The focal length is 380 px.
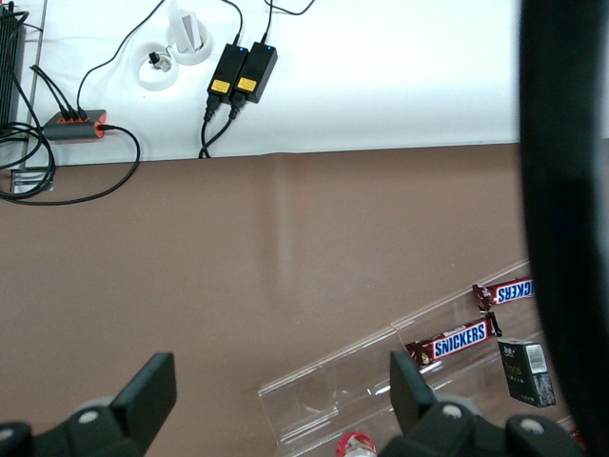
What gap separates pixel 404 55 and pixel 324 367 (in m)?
0.567

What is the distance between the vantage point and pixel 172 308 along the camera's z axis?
1.925ft

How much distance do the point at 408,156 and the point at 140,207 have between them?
480 millimetres

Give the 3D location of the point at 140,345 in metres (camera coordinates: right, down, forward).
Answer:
(-0.257, 0.181, 0.574)

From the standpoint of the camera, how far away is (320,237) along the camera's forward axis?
0.621m

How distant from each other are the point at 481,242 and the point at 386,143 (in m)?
0.239

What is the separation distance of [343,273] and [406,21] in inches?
19.68

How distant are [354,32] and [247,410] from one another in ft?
2.229

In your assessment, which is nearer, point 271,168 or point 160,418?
point 160,418

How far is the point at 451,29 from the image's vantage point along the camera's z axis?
725mm

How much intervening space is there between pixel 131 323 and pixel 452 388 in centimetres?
48.5

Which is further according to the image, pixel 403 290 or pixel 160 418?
pixel 403 290

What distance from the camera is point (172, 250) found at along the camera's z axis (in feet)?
2.010

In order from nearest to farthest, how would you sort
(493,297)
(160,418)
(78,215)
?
(160,418) < (493,297) < (78,215)

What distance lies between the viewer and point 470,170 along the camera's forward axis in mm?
672

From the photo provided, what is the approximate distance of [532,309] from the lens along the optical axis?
1.837ft

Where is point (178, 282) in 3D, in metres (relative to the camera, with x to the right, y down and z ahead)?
(-0.209, 0.090, 0.598)

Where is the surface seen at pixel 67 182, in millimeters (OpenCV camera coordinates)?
(-426, -76, 667)

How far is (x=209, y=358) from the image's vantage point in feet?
1.861

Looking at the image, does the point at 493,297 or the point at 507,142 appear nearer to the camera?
the point at 493,297

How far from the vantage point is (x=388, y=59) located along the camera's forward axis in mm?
701

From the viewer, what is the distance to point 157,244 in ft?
2.025

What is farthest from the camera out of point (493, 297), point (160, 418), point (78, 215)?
point (78, 215)
